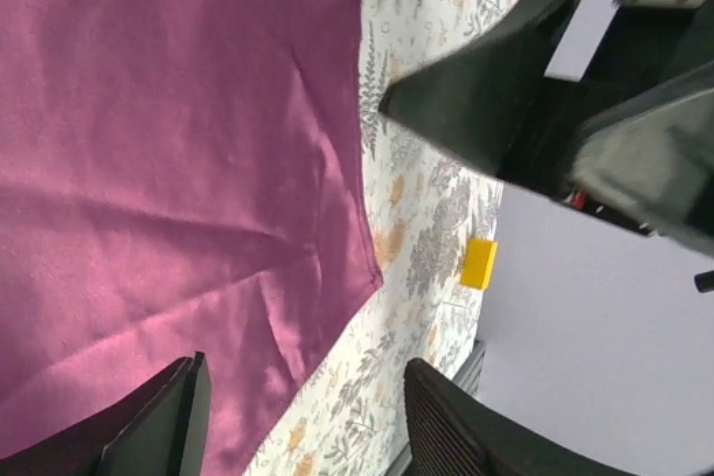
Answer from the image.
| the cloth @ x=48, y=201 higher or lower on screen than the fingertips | higher |
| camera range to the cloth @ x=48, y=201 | 15.8cm |
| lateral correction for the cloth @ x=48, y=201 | 6.8cm left |
